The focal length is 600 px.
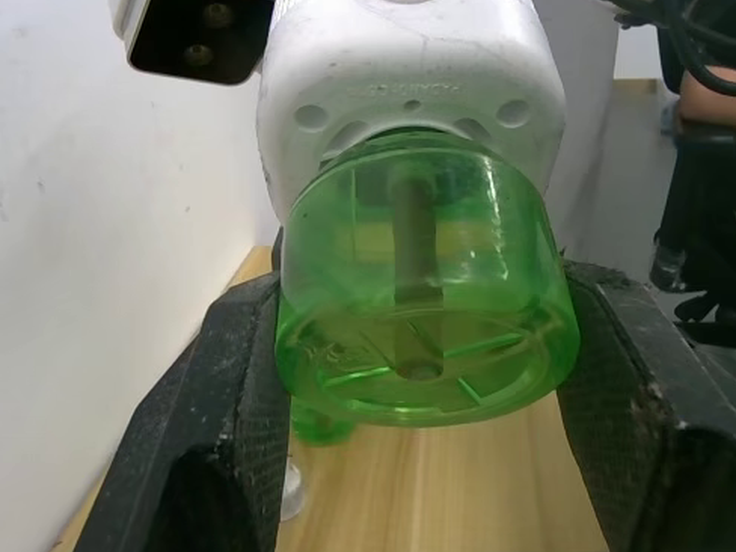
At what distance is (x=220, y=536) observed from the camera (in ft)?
0.21

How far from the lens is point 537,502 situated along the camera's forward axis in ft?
1.11

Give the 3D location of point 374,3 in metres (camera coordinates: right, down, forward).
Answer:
(0.001, -0.043, 0.090)

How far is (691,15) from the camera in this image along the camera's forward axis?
0.24 metres

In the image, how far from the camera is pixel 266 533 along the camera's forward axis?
0.07 m

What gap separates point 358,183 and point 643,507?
52 mm

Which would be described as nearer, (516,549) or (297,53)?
(297,53)

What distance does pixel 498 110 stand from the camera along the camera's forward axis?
92 millimetres

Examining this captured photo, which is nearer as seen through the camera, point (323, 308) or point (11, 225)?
point (323, 308)

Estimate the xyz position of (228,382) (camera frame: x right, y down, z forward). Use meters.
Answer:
(-0.016, 0.012, 0.067)

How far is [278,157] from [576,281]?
51 millimetres

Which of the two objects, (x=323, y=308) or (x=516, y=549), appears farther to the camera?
(x=516, y=549)

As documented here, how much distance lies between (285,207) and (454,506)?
0.922 feet

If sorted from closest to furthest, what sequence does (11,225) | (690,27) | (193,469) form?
(193,469) → (690,27) → (11,225)

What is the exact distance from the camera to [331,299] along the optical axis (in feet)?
0.24

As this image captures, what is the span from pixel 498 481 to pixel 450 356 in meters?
0.30

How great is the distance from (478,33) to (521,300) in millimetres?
42

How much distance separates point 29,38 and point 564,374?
0.37 m

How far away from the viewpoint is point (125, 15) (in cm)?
16.6

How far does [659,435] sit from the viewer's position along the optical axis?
0.06m

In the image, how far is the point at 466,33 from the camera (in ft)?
0.28

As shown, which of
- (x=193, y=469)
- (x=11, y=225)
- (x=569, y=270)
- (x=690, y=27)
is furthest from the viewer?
(x=11, y=225)

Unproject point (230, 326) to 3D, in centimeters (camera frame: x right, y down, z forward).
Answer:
(-1.8, 0.6, 7.6)
